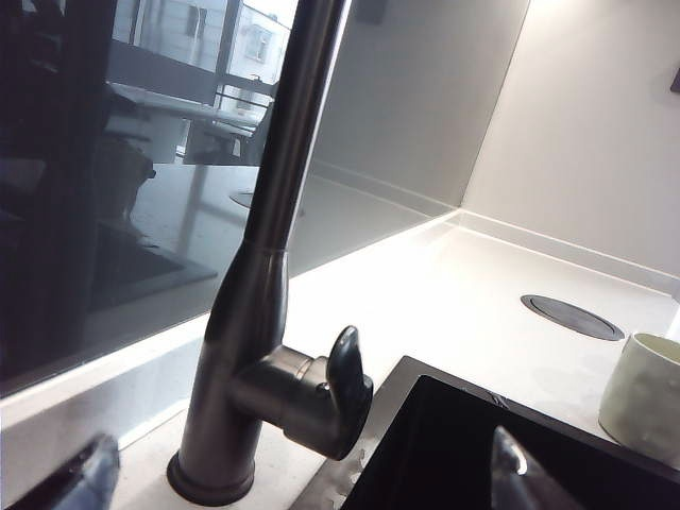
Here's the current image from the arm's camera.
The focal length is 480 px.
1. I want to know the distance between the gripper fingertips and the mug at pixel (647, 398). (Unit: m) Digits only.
0.441
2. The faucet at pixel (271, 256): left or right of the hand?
left
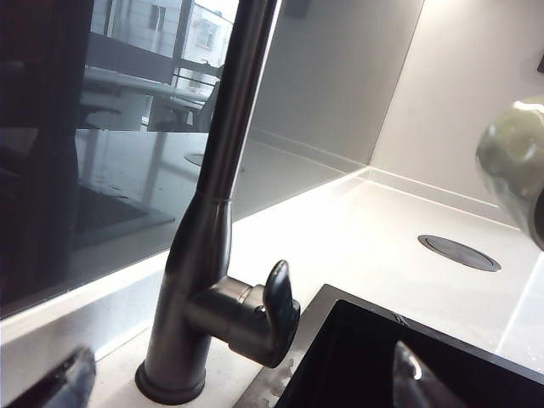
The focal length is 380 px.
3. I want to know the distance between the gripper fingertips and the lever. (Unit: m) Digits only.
0.084
